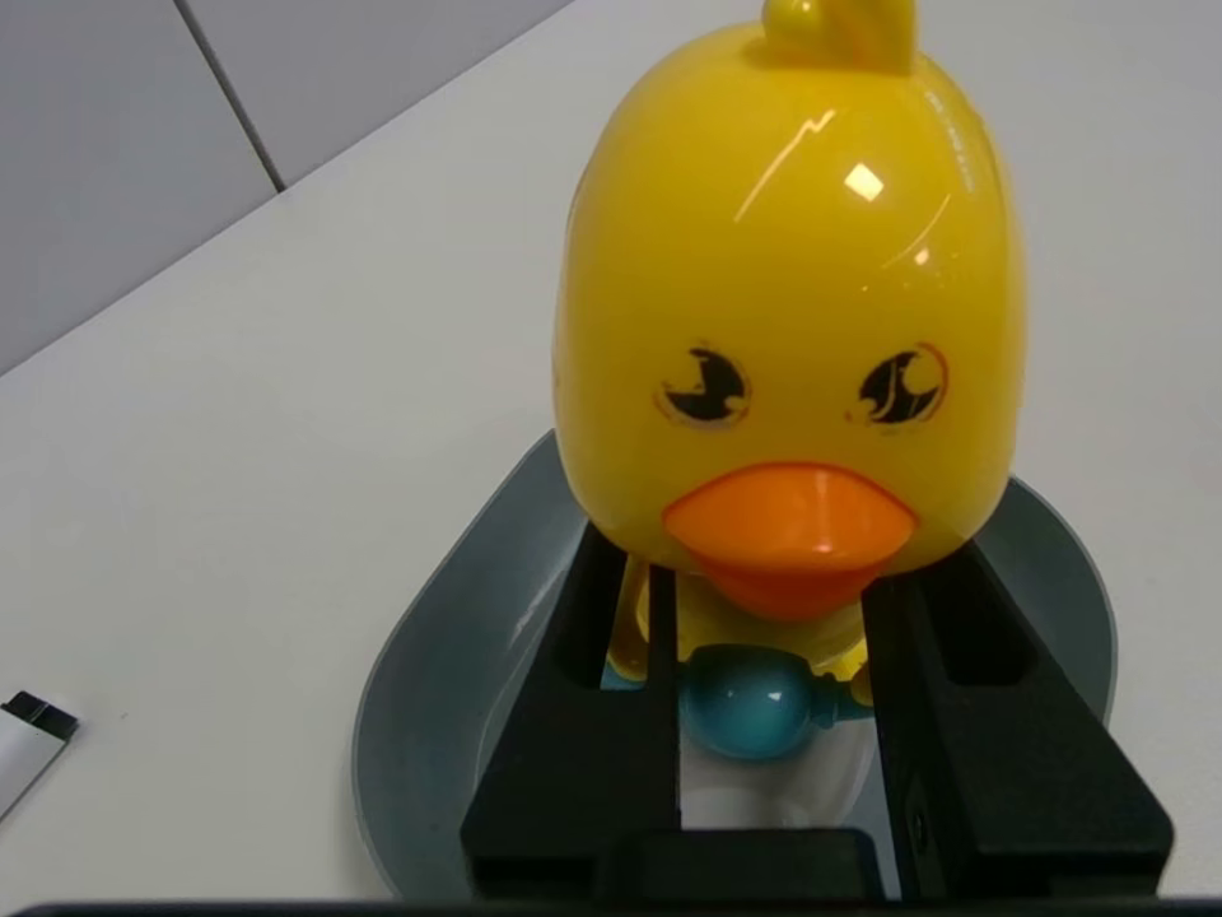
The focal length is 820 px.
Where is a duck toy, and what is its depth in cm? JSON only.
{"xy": [784, 345], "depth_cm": 7.6}
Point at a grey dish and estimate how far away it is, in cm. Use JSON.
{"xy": [437, 713], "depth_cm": 17.5}
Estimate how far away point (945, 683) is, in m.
0.084
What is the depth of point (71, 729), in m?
0.190
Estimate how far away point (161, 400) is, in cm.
26.1
